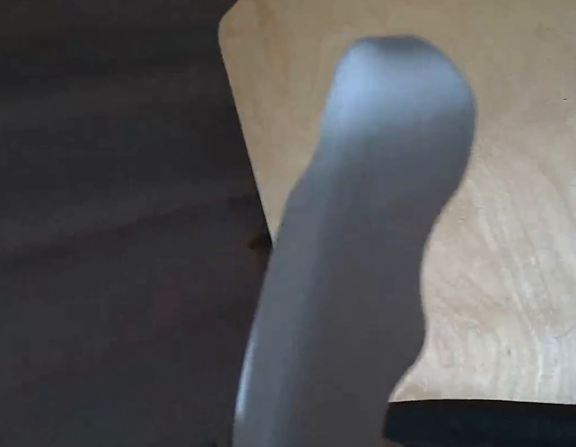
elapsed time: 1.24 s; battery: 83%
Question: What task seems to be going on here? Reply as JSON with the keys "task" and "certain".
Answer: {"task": "unclear, possibly picking up or moving the object close to the camera", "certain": false}

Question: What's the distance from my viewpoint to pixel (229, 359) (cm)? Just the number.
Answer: 115.7

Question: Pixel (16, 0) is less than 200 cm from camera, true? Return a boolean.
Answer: true

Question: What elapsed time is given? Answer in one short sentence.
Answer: The elapsed time is 1.24 s.

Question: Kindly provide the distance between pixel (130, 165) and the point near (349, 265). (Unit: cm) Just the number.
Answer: 101.4

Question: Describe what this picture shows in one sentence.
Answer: A smooth grey, handle-like object with a rounded end and wavy edge is seen close up in front of a light wooden board and a dark surface.

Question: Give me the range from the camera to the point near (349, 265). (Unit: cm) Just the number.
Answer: 8.2

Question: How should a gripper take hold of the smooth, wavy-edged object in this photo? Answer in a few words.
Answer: Firmly, across its narrower part

